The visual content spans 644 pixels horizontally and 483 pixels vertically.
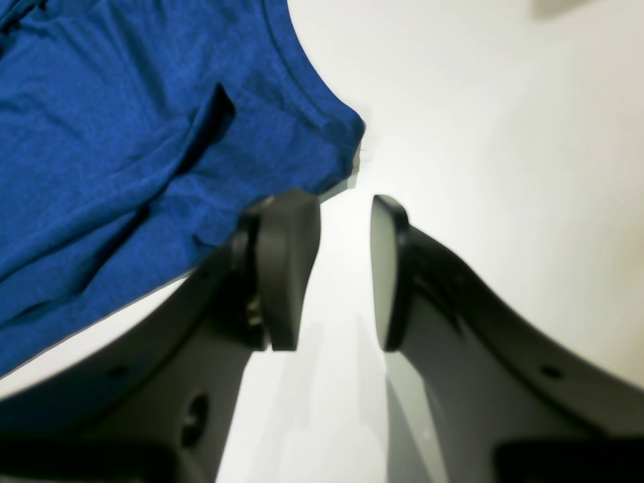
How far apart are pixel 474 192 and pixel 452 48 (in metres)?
0.083

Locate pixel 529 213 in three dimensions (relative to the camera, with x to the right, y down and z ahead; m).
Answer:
(0.097, -0.013, 0.163)

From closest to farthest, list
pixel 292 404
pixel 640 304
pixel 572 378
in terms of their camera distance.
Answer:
pixel 572 378
pixel 640 304
pixel 292 404

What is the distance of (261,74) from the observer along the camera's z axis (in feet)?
0.787

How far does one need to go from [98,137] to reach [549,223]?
31.2 centimetres

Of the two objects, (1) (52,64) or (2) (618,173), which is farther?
(1) (52,64)

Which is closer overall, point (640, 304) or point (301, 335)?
point (640, 304)

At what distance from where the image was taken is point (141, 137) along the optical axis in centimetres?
27.4

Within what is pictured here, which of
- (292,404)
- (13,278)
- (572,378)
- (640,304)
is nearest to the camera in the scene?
(572,378)

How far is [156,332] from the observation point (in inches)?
2.68

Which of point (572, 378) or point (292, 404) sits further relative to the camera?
point (292, 404)

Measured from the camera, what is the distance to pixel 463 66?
0.620ft

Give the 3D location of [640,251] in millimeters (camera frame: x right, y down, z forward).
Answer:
(134, 4, 143)

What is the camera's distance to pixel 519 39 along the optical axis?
18.0cm

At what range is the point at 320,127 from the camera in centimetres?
21.2

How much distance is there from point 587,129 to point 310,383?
182mm

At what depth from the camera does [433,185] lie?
0.184 meters

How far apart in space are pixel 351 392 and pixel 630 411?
15.0cm

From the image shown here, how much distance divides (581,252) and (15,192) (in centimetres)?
40.4

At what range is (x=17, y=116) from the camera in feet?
1.128

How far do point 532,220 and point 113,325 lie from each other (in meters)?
0.253

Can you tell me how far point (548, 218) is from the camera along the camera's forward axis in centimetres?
16.0

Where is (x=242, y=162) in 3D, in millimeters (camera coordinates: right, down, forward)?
(-48, -48, 229)
